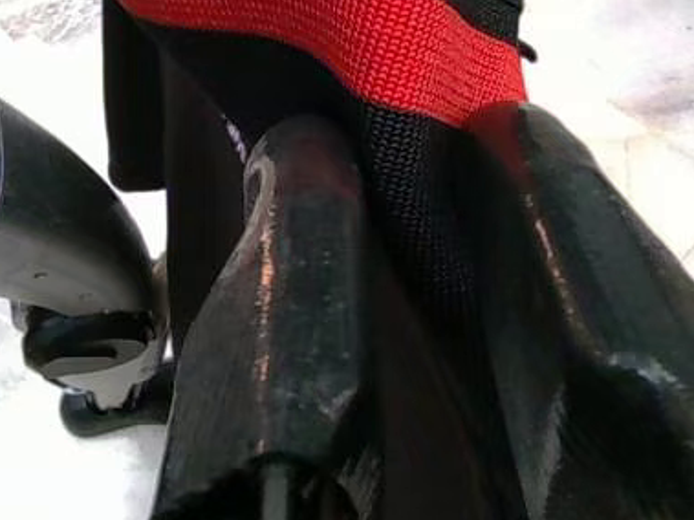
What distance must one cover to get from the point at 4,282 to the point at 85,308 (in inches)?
3.14

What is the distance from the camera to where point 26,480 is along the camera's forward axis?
2.453 ft

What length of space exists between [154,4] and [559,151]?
0.192 ft

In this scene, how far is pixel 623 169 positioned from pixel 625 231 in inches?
37.92

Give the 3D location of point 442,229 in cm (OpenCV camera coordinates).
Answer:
(1.1, -0.4, 8.7)

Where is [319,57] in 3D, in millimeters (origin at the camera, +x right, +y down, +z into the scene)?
(-3, -25, 88)

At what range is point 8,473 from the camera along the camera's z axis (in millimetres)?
750

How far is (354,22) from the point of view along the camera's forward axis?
8.3 cm

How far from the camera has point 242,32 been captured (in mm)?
94

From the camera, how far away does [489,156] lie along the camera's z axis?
3.09 inches

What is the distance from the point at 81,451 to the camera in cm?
75.5

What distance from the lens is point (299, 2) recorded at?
8.6 centimetres

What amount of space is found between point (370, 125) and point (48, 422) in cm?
77.4

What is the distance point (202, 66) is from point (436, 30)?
3.6 centimetres

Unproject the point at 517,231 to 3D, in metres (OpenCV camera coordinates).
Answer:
(0.016, -0.003, 0.069)

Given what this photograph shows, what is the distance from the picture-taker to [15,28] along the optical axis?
37.68 inches

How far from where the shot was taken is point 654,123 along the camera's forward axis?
3.271 ft

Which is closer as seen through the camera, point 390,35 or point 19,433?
point 390,35
